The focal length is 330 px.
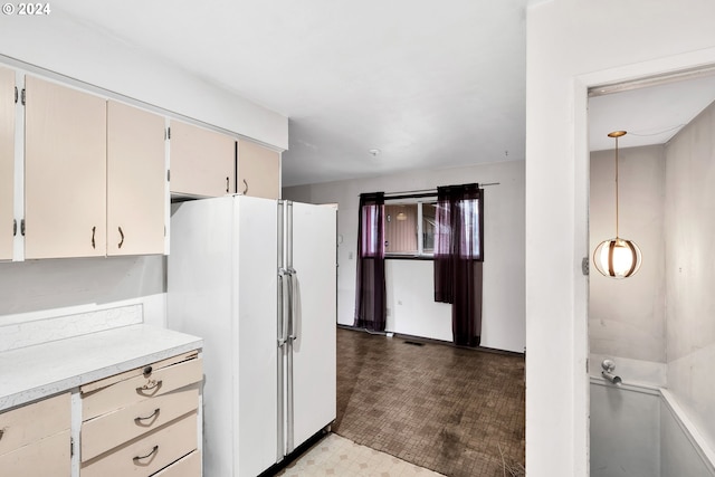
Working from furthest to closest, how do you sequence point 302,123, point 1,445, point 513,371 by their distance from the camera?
point 513,371
point 302,123
point 1,445

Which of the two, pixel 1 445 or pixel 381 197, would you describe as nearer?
pixel 1 445

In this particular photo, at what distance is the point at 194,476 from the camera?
174 centimetres

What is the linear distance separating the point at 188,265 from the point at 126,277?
382 mm

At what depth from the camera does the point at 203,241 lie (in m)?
1.97

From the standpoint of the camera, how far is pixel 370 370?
3.78 meters

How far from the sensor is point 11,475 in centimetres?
116

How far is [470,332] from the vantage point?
4.47 m

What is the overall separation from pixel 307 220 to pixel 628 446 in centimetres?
217

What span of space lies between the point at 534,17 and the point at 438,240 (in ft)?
11.5

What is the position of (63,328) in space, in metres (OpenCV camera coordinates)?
(-1.58, 0.49, 1.77)

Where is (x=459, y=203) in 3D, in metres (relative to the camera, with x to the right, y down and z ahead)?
(1.41, -0.48, 4.52)

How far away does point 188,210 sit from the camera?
2062 mm

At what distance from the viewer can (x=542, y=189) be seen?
132 cm

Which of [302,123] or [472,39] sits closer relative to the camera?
[472,39]

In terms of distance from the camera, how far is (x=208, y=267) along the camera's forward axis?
1.94m

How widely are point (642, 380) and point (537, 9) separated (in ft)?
6.08

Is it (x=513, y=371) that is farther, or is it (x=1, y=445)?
(x=513, y=371)

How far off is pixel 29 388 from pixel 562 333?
2.01m

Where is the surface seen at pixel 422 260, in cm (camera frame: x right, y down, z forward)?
(98, 33, 491)

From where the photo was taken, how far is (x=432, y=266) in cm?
482

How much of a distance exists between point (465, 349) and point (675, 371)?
3.00 meters

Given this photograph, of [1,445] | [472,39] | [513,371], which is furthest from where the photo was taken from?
[513,371]
